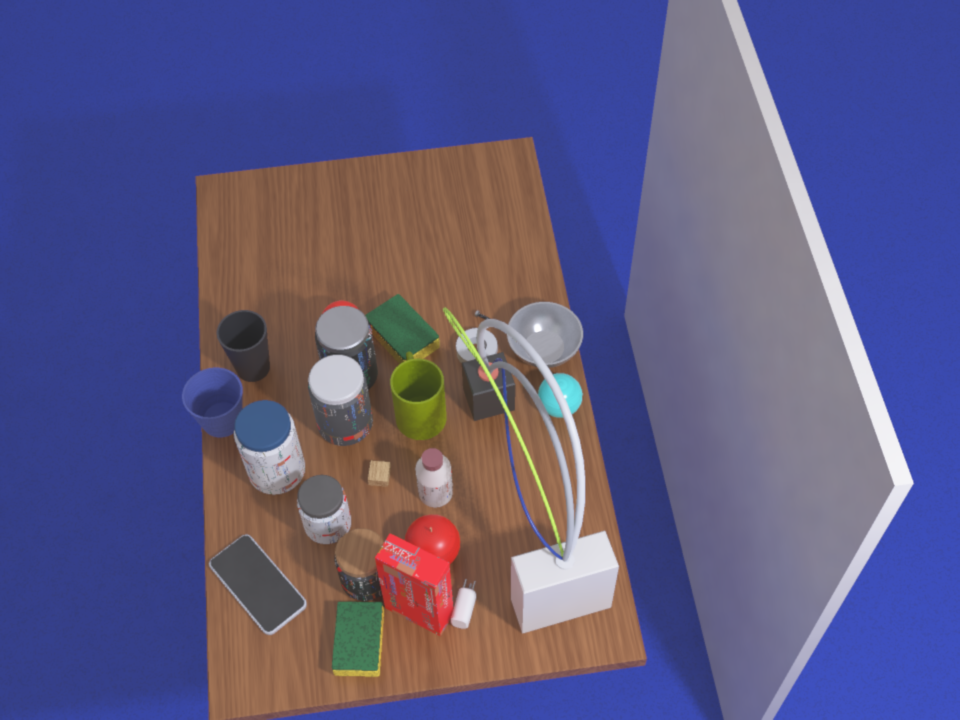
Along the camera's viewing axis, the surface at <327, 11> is 3.31 meters out.
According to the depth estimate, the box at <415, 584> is 1.62 meters from the camera.
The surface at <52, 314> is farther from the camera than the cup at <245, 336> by 0.85 meters.
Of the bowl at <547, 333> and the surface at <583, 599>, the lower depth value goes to the surface at <583, 599>.
